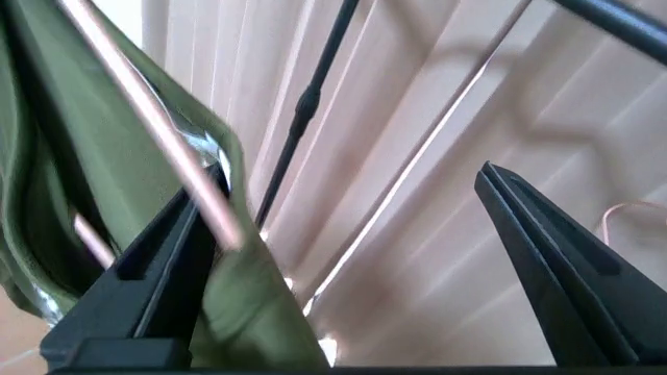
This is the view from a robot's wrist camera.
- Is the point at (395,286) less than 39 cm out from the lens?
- no
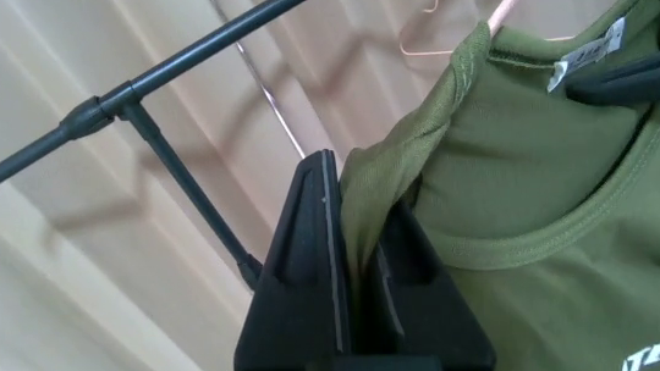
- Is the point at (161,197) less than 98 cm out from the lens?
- yes
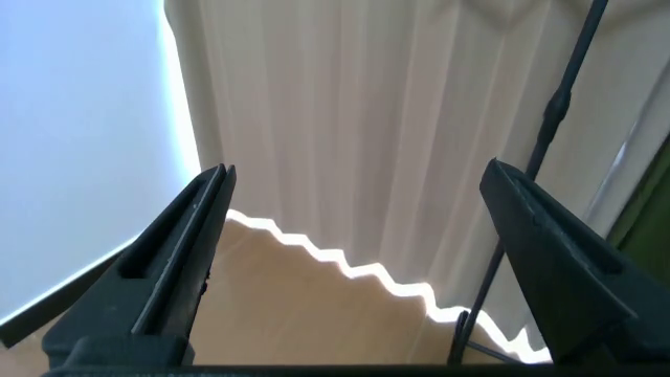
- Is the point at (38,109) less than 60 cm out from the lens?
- no
